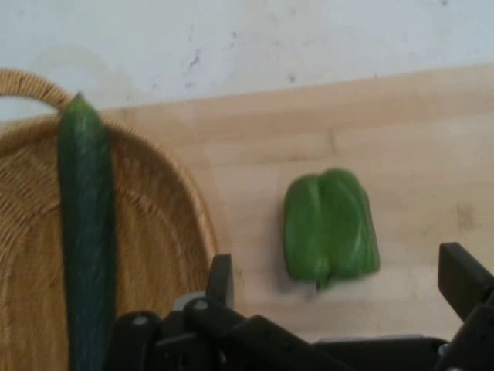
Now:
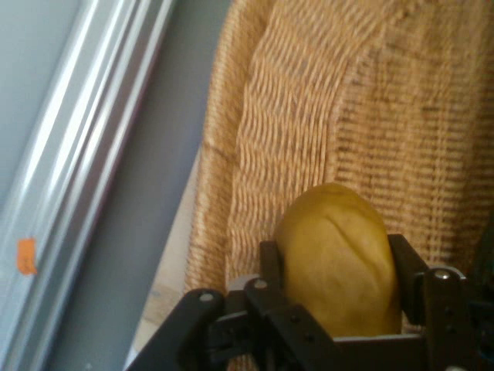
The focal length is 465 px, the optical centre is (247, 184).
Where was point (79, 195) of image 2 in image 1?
out of view
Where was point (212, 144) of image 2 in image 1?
out of view
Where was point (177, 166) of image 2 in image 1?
out of view
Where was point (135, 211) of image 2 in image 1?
out of view
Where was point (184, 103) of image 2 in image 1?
out of view
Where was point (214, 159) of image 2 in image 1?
out of view
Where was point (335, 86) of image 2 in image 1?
out of view
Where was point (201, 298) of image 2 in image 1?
on the gripper
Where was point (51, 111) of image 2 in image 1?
out of view
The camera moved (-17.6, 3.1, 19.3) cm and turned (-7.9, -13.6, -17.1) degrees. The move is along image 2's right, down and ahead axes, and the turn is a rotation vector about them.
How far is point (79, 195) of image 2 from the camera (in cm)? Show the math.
Match in image 1: out of view, so can't triangulate
Depth by eye ≈ 42.6 cm
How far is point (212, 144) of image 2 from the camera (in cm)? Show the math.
Match in image 1: out of view, so can't triangulate
Depth by eye ≈ 21.7 cm
